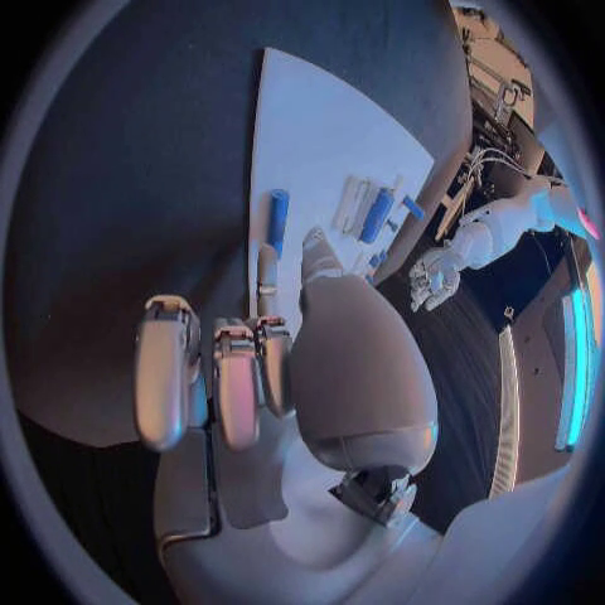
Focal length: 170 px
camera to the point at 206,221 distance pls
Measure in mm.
104 mm.
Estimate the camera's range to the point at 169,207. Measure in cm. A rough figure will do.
8 cm.
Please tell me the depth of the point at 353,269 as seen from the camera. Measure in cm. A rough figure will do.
33 cm.
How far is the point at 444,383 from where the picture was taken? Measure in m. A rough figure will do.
0.89 m.
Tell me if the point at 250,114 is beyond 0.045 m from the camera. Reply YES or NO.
YES.
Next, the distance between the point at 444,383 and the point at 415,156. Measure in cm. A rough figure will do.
127 cm.
